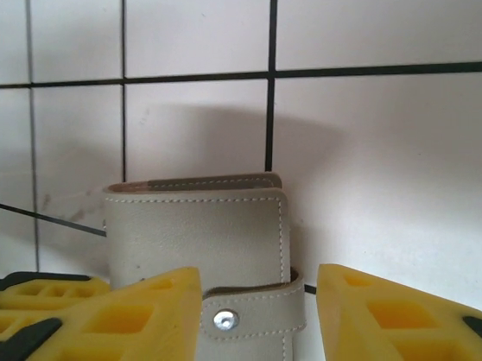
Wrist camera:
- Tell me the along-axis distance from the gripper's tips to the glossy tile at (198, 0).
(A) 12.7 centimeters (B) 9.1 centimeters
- A
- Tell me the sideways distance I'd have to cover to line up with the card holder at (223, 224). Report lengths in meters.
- Left by 0.013 meters
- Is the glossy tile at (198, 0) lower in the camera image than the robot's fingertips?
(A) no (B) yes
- A
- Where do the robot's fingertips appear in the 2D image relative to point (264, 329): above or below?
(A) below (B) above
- B
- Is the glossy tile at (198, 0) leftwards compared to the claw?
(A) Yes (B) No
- A
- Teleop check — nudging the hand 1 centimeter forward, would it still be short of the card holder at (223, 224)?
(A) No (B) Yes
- B
